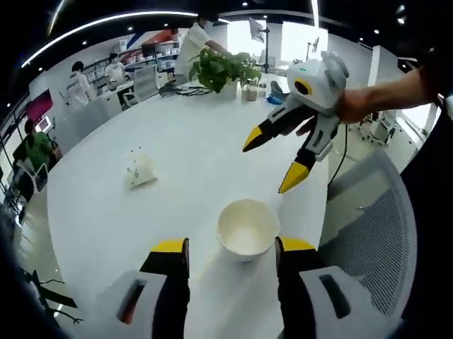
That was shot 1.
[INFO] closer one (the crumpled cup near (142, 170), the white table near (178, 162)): the crumpled cup
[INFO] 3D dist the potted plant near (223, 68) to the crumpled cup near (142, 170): 60.4 cm
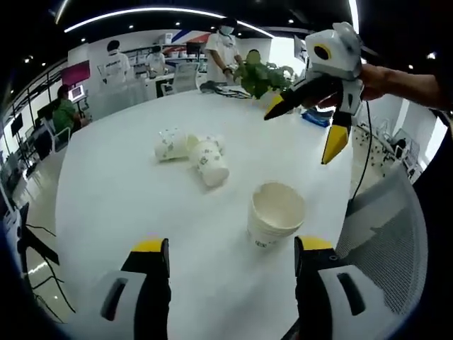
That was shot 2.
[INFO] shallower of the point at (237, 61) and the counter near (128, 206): the counter near (128, 206)
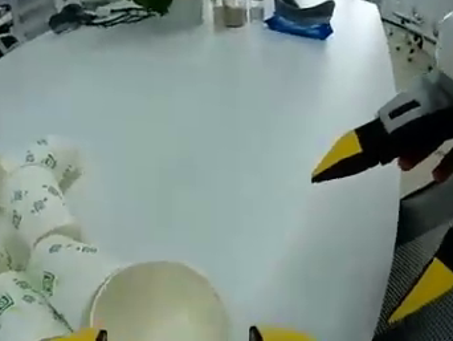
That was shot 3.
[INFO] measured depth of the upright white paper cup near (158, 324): 12.9 cm
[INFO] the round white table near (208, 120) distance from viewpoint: 38.3 cm
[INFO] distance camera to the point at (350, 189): 30.3 cm
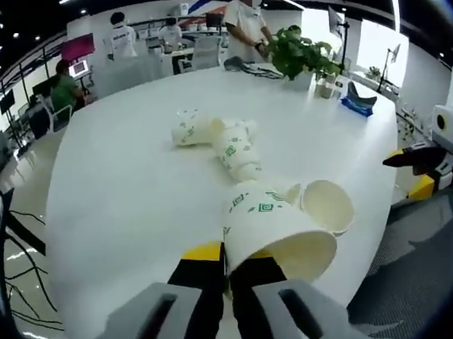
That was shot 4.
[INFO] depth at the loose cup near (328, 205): 18.2 cm
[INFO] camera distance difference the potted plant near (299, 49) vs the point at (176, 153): 19.8 cm
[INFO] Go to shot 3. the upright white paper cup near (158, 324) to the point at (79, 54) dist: 69.1 cm
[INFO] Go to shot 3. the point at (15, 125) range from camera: 39.4 cm
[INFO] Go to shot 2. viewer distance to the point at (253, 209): 16.8 cm
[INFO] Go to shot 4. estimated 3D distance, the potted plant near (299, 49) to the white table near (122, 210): 84.7 cm
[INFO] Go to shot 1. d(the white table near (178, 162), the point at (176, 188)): 9.3 cm
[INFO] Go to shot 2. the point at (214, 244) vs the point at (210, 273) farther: the point at (214, 244)
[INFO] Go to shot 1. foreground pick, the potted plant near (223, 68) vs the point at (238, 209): the point at (238, 209)
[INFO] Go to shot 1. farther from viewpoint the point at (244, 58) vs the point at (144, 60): the point at (144, 60)
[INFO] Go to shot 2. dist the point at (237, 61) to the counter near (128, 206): 187.8 cm
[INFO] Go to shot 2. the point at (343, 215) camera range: 27.6 cm
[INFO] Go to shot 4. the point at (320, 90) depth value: 69.6 cm
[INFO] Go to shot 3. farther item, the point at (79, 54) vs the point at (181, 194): the point at (79, 54)
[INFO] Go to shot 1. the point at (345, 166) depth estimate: 158.4 cm
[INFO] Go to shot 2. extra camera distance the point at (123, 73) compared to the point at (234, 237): 117.0 cm
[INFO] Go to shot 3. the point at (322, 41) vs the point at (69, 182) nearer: the point at (69, 182)
